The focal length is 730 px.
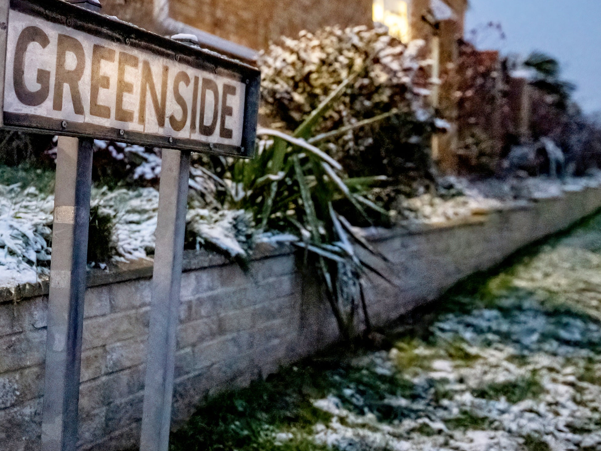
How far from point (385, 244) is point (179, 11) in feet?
11.3

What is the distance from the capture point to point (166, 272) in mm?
2077

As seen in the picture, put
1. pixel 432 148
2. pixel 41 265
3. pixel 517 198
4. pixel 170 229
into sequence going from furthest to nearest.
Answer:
pixel 517 198 → pixel 432 148 → pixel 41 265 → pixel 170 229

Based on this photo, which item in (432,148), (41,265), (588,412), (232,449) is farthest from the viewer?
(432,148)

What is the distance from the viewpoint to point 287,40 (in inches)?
228

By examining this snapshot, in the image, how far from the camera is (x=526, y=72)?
1486 centimetres

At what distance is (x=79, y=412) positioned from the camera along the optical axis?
8.47 feet

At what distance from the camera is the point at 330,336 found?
4599 mm

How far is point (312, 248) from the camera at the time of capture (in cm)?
409

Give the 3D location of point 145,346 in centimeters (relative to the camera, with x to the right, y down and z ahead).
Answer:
(-63, 50, 293)

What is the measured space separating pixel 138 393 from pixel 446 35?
720cm

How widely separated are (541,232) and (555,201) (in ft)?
3.13

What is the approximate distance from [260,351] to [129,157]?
165 centimetres

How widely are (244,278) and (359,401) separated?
852 mm

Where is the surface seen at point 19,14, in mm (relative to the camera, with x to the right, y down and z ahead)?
(-574, -435, 1428)

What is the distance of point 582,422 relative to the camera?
3.73 metres

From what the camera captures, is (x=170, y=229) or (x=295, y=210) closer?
(x=170, y=229)

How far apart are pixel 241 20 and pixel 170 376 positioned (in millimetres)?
6808

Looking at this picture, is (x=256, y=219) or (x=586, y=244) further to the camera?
(x=586, y=244)

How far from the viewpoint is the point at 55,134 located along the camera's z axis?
1.53m

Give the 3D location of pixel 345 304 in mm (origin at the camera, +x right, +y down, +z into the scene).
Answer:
(260, 477, 4494)

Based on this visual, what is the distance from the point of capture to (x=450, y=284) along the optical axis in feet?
21.8
